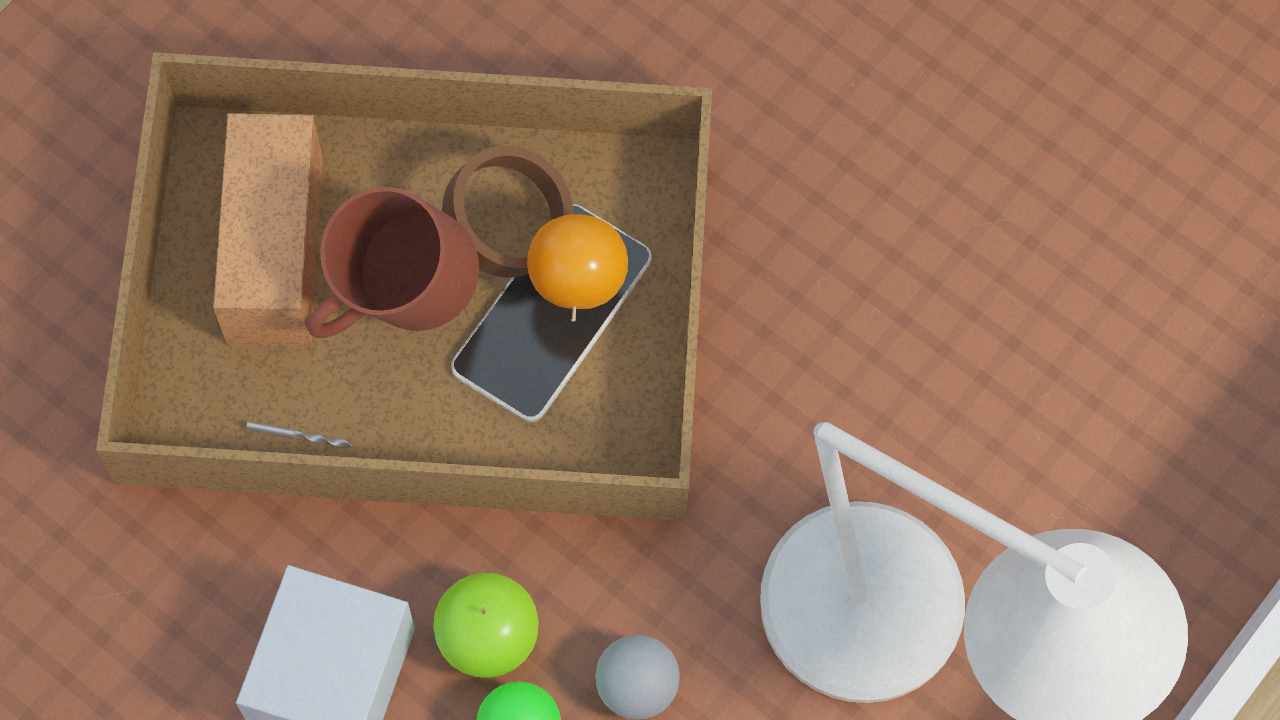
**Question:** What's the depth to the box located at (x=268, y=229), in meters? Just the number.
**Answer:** 1.80

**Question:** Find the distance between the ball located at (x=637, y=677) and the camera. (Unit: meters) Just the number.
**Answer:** 1.71

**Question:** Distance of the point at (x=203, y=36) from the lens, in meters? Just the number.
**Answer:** 1.94

